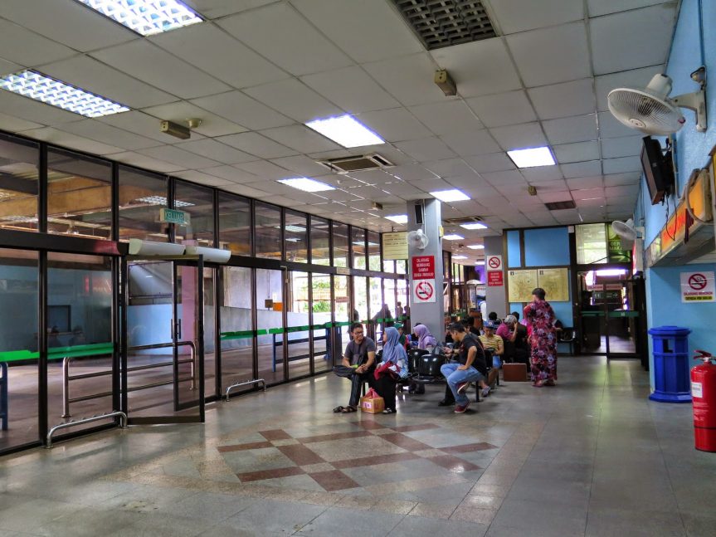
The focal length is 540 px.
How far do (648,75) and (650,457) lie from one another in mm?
3250

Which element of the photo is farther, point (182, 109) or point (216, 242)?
point (216, 242)

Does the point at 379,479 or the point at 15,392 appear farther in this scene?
the point at 15,392

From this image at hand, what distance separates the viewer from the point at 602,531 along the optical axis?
10.3 ft

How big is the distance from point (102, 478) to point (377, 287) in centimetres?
993

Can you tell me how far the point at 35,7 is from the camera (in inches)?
134

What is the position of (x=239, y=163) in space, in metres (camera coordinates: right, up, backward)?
(-1.57, 1.38, -7.16)

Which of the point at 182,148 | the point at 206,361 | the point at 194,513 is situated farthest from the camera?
the point at 206,361

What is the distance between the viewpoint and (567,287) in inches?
521

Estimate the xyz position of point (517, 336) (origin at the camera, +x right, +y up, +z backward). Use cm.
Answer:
(274, -117, -933)

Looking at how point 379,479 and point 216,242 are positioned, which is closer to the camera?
point 379,479

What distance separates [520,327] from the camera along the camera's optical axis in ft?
30.3

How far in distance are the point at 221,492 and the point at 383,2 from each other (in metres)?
3.62

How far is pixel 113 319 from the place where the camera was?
6.71 metres

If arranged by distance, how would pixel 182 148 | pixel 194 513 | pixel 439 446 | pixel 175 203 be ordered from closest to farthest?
pixel 194 513 < pixel 439 446 < pixel 182 148 < pixel 175 203

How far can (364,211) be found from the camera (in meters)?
11.0

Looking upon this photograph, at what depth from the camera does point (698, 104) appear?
296 centimetres

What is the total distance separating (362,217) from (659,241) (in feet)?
23.5

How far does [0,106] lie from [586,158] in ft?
22.4

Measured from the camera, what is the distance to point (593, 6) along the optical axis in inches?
140

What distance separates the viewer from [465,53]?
4.20 m

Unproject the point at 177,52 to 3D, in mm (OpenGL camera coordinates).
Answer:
(-1366, 1629, -4090)

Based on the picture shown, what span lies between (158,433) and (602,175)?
23.7 feet
